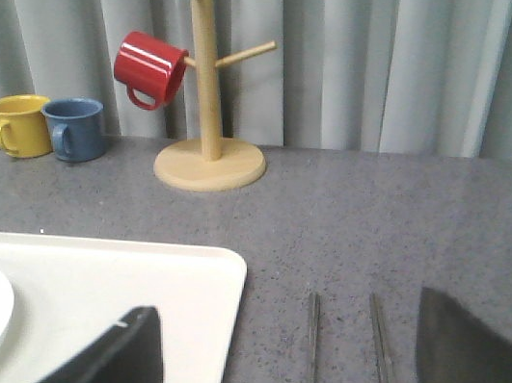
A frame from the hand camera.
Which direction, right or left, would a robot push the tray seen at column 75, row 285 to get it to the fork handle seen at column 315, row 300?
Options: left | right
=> right
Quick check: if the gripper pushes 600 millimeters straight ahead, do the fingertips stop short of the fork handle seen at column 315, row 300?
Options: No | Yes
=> No
